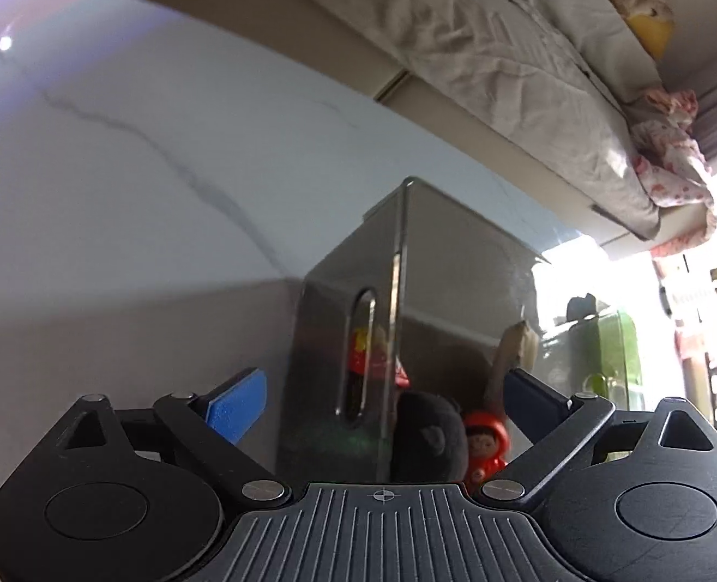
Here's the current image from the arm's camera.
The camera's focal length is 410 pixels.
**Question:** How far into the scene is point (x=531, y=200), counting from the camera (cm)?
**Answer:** 65.4 cm

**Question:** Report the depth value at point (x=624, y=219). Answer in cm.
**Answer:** 122.0 cm

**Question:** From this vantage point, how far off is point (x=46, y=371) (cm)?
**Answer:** 21.6 cm

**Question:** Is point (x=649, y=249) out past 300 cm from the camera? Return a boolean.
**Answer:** false

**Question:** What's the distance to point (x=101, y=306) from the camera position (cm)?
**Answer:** 25.3 cm

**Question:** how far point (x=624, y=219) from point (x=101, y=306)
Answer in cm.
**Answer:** 150.1 cm

